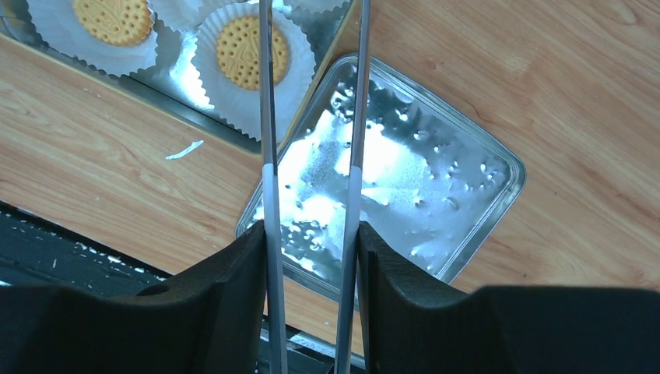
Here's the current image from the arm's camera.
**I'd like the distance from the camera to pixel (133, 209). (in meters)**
0.277 meters

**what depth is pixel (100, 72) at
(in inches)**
9.2 inches

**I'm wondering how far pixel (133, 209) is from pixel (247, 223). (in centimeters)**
9.5 centimeters

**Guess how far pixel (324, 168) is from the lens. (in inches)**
10.6 inches

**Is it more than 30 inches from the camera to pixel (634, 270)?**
no

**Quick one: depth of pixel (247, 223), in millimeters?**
283 millimeters

